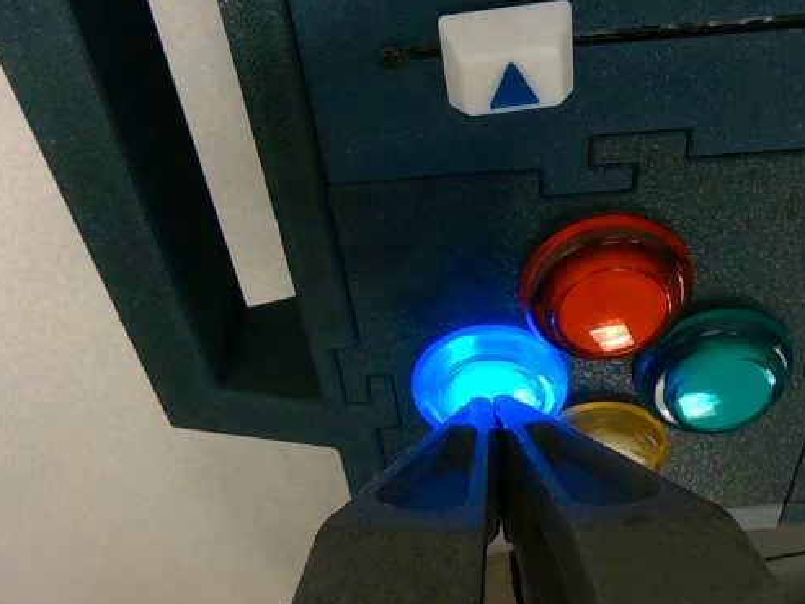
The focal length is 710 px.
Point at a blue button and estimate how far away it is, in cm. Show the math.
Location: (490, 373)
Edges: (412, 381), (565, 364)
Apparent size = √((565 − 412)² + (381 − 364)²) = 154 px
True size ≈ 3.2 cm
Distance from the camera = focal length × true size ÷ apparent size = 710 × 3.2 ÷ 154 = 14.8 cm
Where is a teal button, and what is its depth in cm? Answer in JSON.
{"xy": [716, 369], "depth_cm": 14.2}
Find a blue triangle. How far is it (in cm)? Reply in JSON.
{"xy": [515, 93], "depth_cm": 9.9}
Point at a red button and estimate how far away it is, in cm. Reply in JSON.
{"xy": [608, 286], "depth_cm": 12.8}
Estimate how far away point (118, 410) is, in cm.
28.8
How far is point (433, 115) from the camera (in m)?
0.116
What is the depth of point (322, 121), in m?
0.116
